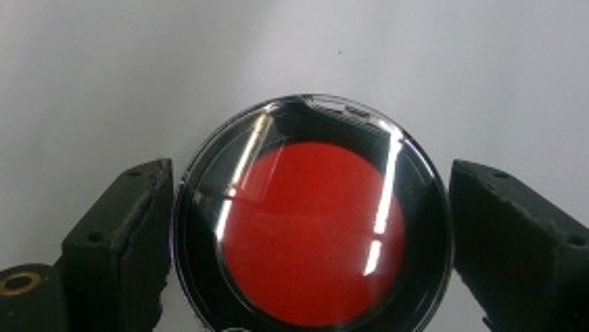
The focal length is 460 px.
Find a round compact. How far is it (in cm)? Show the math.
Pixel: (312, 236)
Edges: (174, 238), (450, 238)
Span in the image = 450 - 174 = 276 px
True span ~ 5.2 cm
Depth = focal length * true span / span in the image = 460 * 5.2 / 276 = 8.7 cm
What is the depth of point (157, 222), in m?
0.085
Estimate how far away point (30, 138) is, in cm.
14.6
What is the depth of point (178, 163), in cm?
14.6
